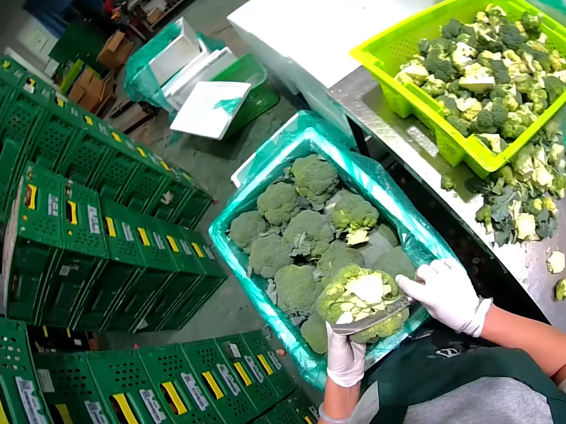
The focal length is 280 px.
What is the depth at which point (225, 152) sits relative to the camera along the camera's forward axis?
2068 mm

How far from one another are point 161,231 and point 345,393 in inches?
55.31

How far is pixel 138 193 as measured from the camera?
1.43 meters

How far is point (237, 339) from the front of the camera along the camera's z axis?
128.3 cm

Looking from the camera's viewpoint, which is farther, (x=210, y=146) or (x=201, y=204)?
(x=210, y=146)

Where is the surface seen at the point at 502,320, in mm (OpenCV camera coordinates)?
(290, 152, 262)

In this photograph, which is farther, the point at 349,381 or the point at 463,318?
the point at 349,381

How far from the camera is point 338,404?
13.73 inches

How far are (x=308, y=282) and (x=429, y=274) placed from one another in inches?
13.77

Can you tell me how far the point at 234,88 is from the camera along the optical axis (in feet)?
5.57

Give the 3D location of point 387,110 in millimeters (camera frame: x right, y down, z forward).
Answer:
(261, -267, 641)

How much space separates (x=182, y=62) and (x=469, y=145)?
200.4 cm

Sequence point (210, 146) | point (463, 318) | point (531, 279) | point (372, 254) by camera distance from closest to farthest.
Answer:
1. point (463, 318)
2. point (531, 279)
3. point (372, 254)
4. point (210, 146)

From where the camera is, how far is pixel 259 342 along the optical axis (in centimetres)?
141.5

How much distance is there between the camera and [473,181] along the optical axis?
1.636 ft

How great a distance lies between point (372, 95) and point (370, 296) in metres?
0.55

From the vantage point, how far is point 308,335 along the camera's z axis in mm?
628

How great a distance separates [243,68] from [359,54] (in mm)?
1837

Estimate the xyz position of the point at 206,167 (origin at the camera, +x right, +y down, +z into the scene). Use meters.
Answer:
(-0.593, -0.330, 2.019)

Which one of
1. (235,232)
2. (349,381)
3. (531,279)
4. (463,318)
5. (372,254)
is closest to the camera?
(463,318)

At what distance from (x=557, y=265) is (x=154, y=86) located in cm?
238.5

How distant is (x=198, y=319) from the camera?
69.16 inches

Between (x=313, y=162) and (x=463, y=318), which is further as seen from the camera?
(x=313, y=162)
